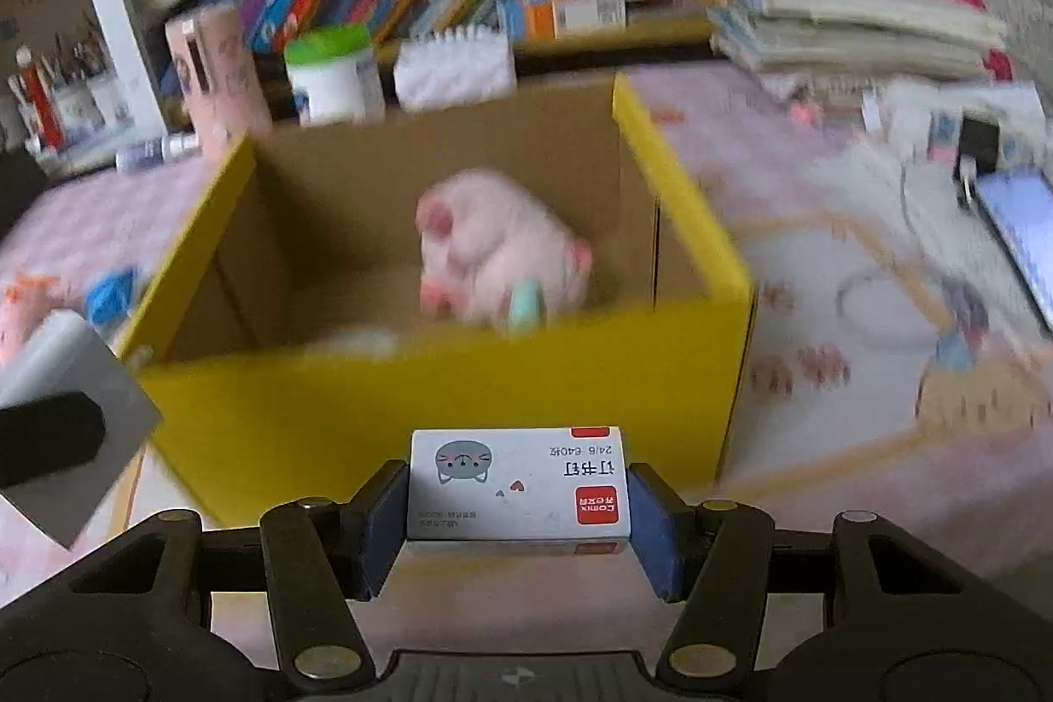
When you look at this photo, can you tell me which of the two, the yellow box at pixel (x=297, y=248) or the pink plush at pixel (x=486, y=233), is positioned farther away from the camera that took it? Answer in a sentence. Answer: Depth comparison of the yellow box at pixel (x=297, y=248) and the pink plush at pixel (x=486, y=233): the farther is the yellow box.
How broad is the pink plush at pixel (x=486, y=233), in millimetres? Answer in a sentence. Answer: To grasp the pink plush at pixel (x=486, y=233), the gripper must open about 92 millimetres.
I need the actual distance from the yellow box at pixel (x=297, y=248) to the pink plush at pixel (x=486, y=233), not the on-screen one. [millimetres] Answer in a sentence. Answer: The yellow box at pixel (x=297, y=248) and the pink plush at pixel (x=486, y=233) are 151 millimetres apart.
